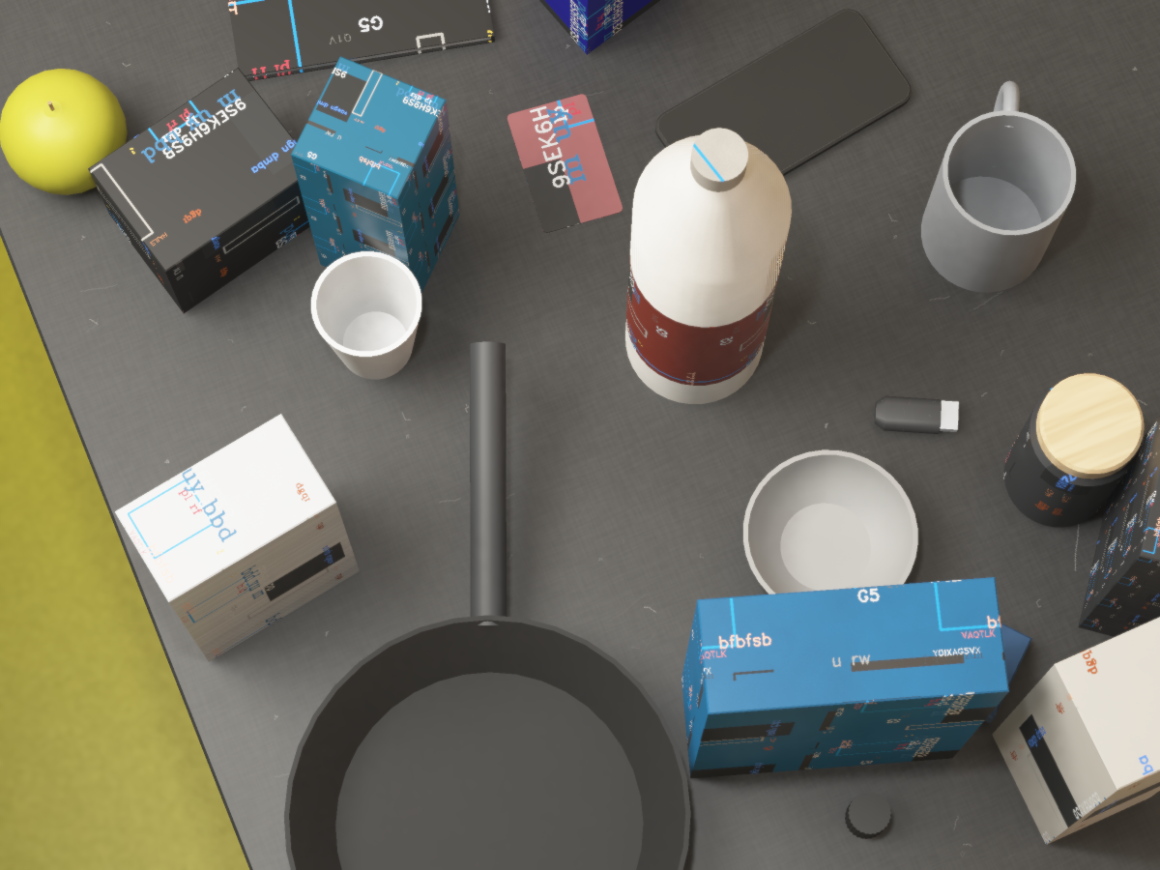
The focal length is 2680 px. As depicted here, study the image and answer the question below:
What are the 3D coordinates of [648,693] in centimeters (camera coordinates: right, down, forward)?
(4.1, 15.4, 160.2)

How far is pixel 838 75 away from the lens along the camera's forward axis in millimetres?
1753

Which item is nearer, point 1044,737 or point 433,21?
point 1044,737

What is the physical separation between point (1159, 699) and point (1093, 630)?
0.774 feet

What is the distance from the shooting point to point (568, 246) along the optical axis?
172.8 centimetres

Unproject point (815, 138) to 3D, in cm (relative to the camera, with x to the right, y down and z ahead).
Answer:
(15.3, -19.2, 174.0)

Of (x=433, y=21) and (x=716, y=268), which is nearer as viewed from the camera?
(x=716, y=268)

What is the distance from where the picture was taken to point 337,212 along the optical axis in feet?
5.268

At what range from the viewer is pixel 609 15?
5.688 ft

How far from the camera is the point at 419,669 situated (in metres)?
1.632

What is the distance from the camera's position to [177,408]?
169.7 centimetres

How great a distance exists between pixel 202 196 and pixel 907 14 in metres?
0.484

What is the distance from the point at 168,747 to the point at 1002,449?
1.120m

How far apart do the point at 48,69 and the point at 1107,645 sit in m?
0.795

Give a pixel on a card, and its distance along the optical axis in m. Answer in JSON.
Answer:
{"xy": [565, 163], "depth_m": 1.743}

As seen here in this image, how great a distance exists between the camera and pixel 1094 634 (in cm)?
165.8

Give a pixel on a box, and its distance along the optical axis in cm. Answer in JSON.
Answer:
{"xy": [841, 676], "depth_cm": 142.5}

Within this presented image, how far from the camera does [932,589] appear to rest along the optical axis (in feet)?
4.718

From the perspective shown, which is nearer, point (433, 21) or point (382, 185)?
point (382, 185)
